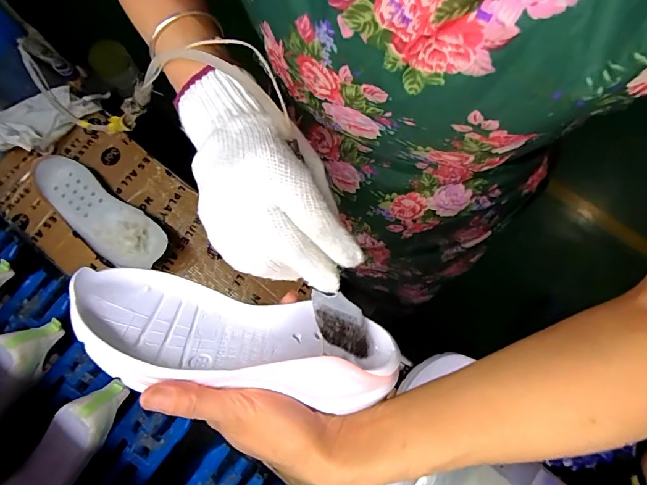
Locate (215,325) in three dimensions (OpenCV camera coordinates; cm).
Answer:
(-8.1, 6.2, 28.0)

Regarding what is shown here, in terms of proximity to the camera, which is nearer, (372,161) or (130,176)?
(372,161)

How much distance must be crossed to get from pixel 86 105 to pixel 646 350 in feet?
2.577

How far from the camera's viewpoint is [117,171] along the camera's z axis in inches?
24.67

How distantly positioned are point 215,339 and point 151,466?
0.412m

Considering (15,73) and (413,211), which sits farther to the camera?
(15,73)

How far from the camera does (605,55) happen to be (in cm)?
14.9

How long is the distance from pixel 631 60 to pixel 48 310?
738mm

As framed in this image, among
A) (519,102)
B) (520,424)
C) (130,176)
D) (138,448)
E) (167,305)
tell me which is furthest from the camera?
(130,176)

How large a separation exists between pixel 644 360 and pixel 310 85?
246 mm

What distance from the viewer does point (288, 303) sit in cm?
29.1

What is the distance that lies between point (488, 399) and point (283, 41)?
24.7 cm

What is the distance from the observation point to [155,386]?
0.709 ft

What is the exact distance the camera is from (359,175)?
35.3 centimetres

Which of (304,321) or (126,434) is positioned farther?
(126,434)

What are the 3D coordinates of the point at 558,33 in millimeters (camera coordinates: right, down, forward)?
(89, -80, 148)

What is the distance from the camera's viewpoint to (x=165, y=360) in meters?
0.247

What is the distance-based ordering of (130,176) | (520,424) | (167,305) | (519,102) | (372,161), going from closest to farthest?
(519,102) < (520,424) < (167,305) < (372,161) < (130,176)

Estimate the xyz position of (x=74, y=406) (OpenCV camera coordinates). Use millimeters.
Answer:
(-320, 210, 474)

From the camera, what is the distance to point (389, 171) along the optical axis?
0.343 m

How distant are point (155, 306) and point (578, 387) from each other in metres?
0.273

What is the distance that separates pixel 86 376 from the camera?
0.566 m

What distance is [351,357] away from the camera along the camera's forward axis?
280 millimetres
